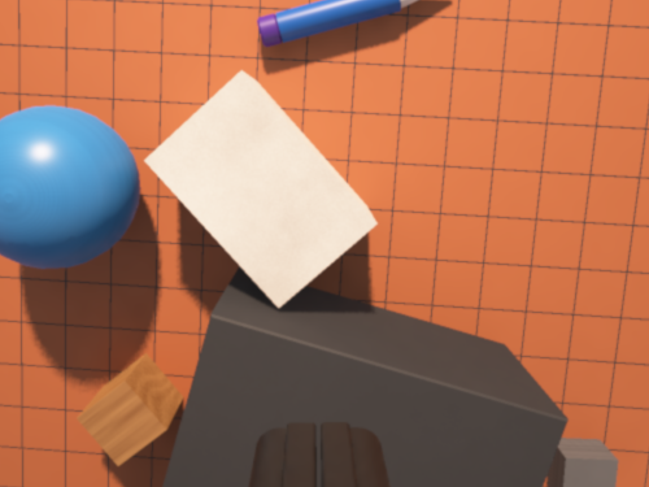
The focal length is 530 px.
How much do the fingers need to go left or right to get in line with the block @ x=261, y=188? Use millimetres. 22 millimetres to the left.
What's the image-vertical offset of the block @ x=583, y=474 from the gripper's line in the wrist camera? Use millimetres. 85 millimetres down.
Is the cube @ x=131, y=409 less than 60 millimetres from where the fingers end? No.
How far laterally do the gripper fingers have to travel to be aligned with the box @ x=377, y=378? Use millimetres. 22 millimetres to the right.
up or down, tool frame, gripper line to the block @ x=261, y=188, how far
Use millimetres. 54 millimetres up.
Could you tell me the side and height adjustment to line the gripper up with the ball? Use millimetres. 98 millimetres to the left; 56 millimetres up.
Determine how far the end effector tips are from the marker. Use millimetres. About 178 millimetres.
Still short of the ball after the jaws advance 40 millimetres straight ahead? Yes.
